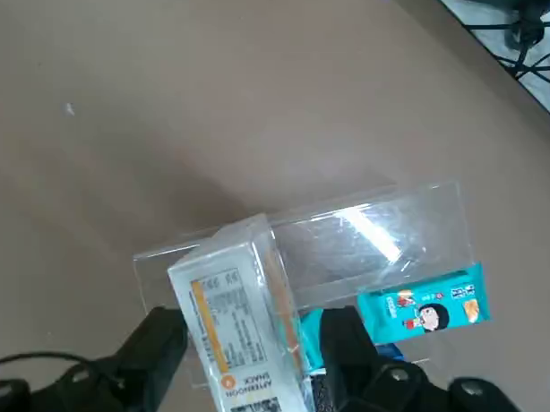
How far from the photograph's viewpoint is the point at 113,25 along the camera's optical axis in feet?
1.399

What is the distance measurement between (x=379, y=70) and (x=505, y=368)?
43.0 centimetres

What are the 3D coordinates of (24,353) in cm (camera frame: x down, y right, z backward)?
(19.4, -32.9, -45.4)

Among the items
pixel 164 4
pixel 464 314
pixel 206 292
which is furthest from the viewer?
pixel 164 4

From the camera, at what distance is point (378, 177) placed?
441mm

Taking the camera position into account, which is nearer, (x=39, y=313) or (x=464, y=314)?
(x=464, y=314)

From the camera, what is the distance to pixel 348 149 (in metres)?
0.438

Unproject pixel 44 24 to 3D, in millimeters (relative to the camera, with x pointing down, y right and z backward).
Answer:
(-223, -284, -426)

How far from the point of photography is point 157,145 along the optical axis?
437 mm

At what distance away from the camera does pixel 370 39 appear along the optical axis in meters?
0.430

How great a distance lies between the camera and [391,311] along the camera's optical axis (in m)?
0.323

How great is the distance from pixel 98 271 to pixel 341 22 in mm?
442

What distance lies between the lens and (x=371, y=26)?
0.429 metres

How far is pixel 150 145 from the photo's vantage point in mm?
437

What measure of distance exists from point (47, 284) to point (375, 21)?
0.537m

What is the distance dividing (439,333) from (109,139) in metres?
0.497

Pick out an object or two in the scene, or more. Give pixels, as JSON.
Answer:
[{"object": "clear stand", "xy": [422, 226]}]

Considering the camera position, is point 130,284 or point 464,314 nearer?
point 464,314
